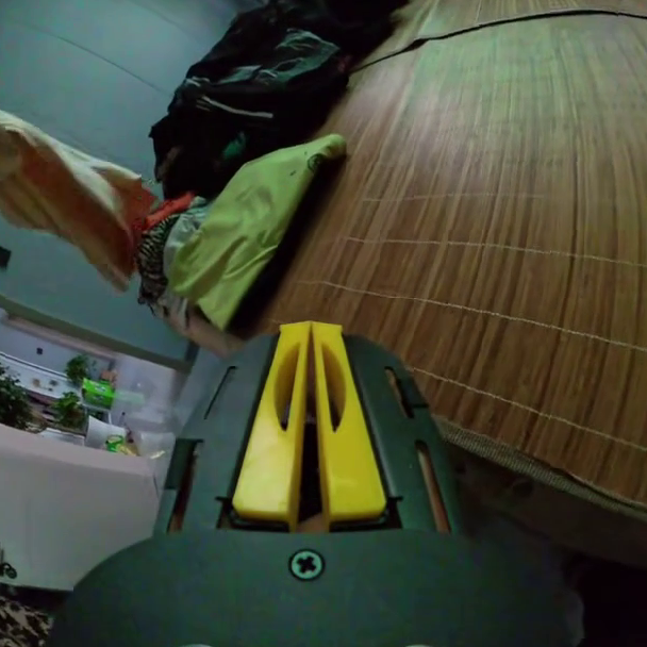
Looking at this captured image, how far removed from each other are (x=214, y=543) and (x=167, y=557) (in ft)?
0.033

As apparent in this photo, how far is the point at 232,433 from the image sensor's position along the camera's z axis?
7.3 cm

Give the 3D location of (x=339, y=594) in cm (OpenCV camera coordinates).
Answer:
(0.3, 4.7, 3.8)

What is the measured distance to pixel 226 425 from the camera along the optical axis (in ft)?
0.246

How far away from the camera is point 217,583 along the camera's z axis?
0.038 m

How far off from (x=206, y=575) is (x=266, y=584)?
0.011 m

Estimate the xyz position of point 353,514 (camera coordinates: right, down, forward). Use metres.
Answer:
(0.007, 0.043, 0.058)

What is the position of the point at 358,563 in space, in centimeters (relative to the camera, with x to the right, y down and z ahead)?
(0.7, 4.3, 4.3)

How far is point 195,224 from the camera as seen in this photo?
0.700 metres

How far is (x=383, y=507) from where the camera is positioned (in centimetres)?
5.9

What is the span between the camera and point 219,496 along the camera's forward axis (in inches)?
2.31

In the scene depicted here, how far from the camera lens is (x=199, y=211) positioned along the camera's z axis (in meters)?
0.723

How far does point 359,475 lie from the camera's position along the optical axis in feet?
0.216

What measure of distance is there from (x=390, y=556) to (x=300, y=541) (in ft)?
0.056

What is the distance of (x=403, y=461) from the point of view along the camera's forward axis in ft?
0.223

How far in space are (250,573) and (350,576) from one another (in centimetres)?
1.8
